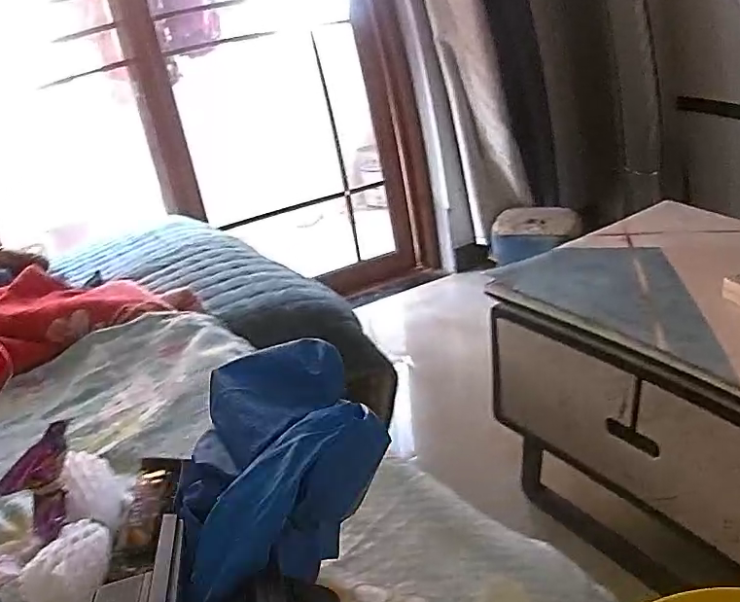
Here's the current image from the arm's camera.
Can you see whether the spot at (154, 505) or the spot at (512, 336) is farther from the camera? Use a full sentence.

For the spot at (154, 505) versus the spot at (512, 336), the deeper object is the spot at (512, 336).

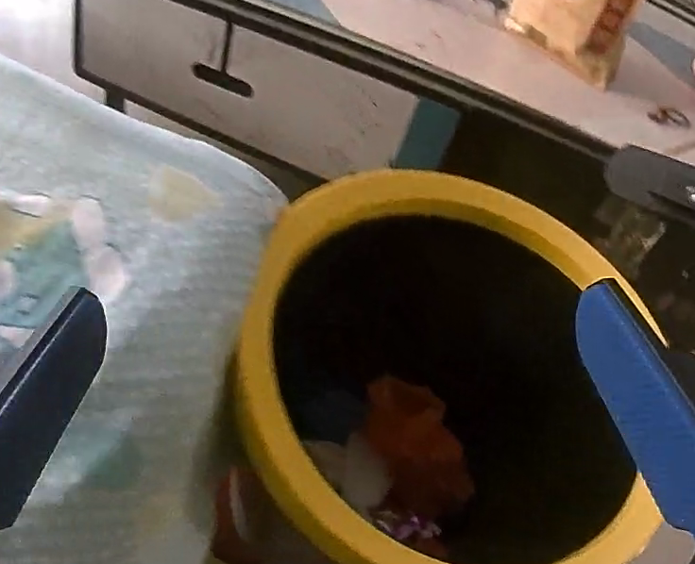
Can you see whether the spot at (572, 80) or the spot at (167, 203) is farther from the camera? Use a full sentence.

For the spot at (572, 80) versus the spot at (167, 203), the deeper object is the spot at (572, 80).

